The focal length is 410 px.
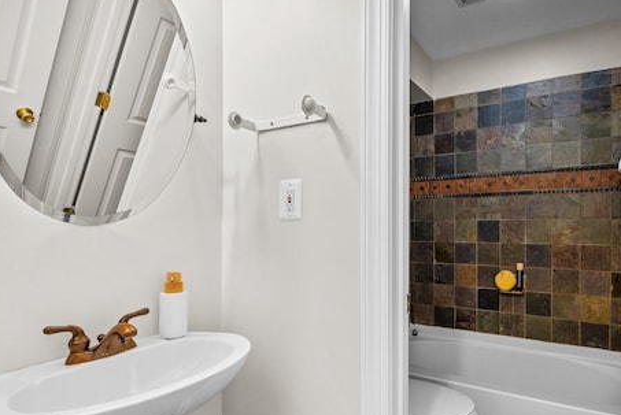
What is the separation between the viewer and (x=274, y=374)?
1.28m

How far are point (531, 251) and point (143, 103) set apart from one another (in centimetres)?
222

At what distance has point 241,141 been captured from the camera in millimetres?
1395

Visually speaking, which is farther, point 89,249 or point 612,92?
point 612,92

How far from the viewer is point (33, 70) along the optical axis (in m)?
1.10

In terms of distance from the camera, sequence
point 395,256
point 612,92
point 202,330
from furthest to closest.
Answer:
1. point 612,92
2. point 202,330
3. point 395,256

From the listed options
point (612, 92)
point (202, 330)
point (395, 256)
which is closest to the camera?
point (395, 256)

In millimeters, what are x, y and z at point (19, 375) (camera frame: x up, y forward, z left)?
(-377, 966, 637)

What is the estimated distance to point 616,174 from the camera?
6.89ft

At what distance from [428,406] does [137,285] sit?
3.85 feet

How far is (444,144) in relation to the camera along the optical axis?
9.08 ft

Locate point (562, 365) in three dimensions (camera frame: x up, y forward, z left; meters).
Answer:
(-0.90, 2.13, -1.44)

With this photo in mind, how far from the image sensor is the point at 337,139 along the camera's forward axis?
3.83ft

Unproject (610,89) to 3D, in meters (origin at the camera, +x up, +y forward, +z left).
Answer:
(0.66, 2.16, -1.68)

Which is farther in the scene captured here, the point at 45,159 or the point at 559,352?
the point at 559,352

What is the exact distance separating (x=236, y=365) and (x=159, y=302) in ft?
1.32

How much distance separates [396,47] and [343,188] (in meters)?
0.40

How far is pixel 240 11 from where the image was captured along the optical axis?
142cm

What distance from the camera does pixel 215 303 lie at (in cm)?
141

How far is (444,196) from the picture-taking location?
2.75 metres

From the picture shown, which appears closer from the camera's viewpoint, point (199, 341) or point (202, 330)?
point (199, 341)

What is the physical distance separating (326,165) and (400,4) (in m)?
0.47

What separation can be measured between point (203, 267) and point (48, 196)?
18.4 inches
